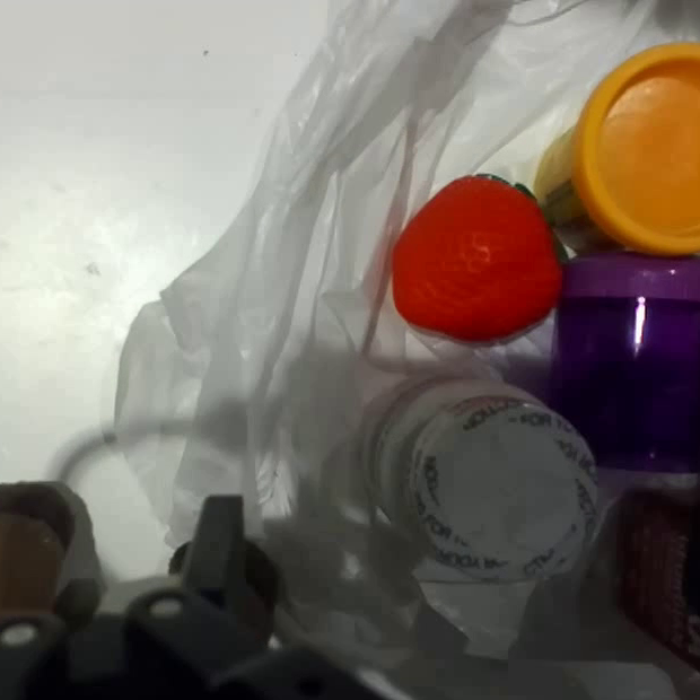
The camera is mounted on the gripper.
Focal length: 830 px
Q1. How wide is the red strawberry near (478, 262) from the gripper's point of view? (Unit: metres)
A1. Roughly 0.05 m.

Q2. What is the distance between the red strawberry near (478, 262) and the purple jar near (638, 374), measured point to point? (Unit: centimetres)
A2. Roughly 5 cm.

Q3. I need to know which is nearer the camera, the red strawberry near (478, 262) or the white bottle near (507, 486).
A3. The white bottle.

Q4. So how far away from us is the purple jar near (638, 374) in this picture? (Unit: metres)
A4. Roughly 0.22 m.

